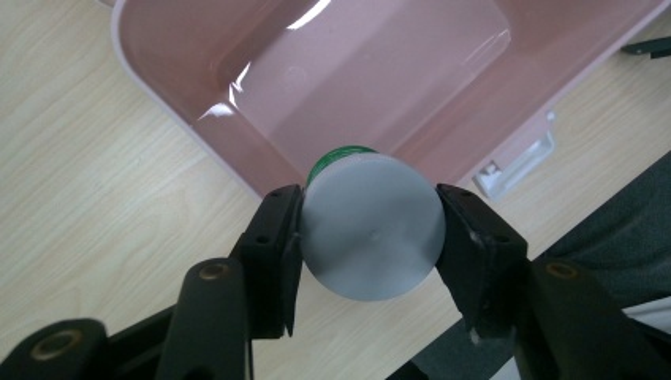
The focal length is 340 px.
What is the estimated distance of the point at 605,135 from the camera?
30.0cm

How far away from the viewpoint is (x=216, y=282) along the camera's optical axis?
0.065m

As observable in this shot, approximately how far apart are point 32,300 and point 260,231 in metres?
0.324

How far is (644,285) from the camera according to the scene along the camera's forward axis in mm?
396

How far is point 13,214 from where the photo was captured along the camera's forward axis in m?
0.270

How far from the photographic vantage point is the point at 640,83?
29.2 centimetres

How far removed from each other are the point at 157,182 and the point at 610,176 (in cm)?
39.3

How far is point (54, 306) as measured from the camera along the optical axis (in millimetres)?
287

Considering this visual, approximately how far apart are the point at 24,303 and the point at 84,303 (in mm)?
47

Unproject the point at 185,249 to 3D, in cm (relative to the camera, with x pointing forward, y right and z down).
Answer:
(28.7, -12.5, 4.9)

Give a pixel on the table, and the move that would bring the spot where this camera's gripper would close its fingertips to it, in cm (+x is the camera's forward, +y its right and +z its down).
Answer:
[95, 197], offset (15.9, -20.1, -0.2)

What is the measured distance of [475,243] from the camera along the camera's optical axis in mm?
76

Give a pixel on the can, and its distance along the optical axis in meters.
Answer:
(369,236), 0.091 meters

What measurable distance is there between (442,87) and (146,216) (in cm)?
26.1

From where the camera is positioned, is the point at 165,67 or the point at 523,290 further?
the point at 165,67

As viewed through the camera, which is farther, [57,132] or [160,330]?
[57,132]

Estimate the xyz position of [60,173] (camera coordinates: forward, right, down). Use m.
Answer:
(0.266, -0.215, -0.013)

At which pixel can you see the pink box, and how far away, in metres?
(197,125), 0.155 metres

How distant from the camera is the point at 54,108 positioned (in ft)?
0.842
